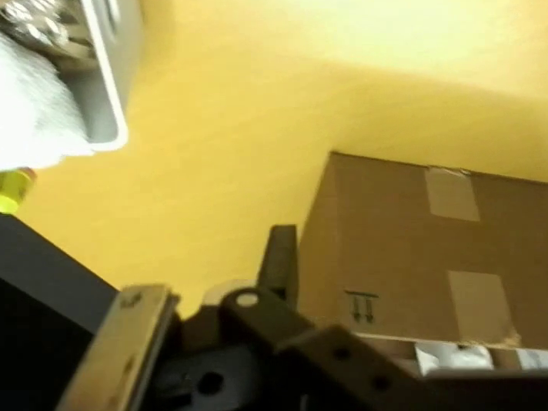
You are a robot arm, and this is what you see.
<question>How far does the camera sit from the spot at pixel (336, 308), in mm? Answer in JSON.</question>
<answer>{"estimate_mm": 584}</answer>
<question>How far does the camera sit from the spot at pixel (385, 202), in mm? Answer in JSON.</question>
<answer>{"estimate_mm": 694}</answer>
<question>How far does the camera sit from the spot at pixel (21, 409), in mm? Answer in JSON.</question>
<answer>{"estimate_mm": 2300}</answer>
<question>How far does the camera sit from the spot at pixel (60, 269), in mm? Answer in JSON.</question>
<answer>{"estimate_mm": 2484}</answer>
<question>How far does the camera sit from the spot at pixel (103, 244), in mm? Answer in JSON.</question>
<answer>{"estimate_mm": 952}</answer>
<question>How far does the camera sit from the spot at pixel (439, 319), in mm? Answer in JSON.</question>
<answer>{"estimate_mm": 588}</answer>
